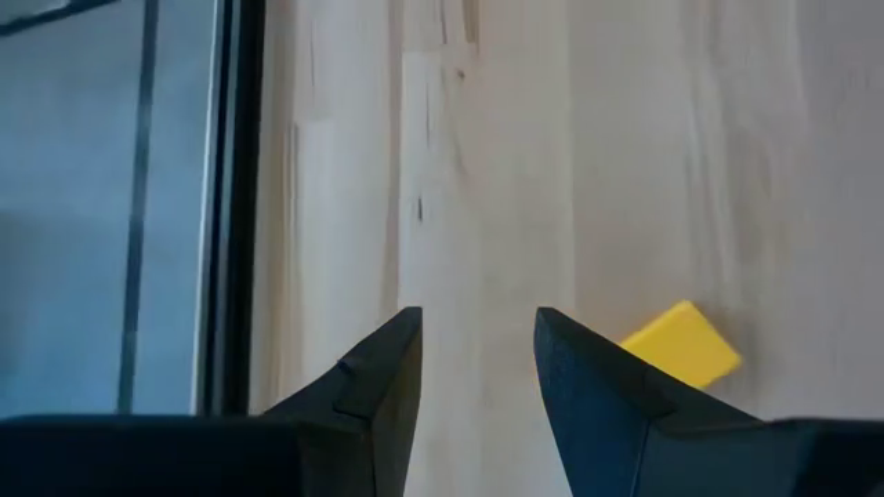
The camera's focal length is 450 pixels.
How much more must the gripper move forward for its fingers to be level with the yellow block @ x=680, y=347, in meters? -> About 0.055 m, forward only.
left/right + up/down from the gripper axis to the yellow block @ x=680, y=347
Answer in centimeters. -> Move 8.2 cm to the right and 3.9 cm down.
